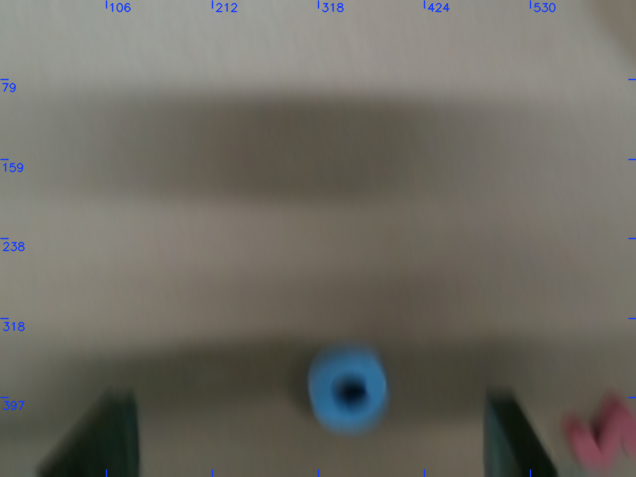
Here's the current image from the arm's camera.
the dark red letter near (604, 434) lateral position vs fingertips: right by 3.9in
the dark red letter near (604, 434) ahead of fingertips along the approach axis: 1.6in
